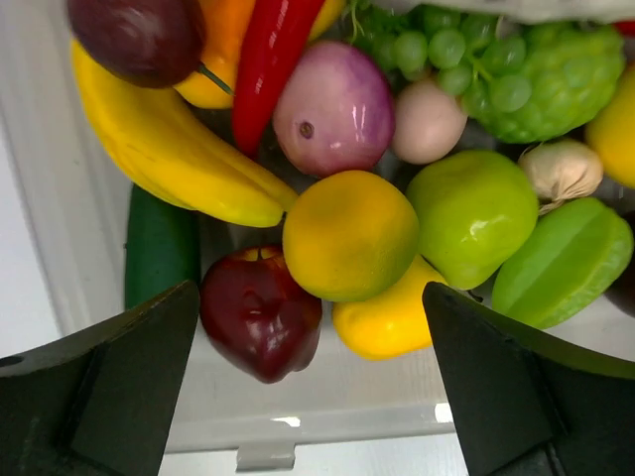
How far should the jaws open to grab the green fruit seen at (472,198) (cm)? Around 7.3 cm across.
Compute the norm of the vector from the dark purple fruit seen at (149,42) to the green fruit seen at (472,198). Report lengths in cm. Looks like 17.7 cm.
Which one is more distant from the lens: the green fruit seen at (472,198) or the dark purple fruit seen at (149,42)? the green fruit
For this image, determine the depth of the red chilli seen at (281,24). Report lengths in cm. Looks like 19.0 cm.
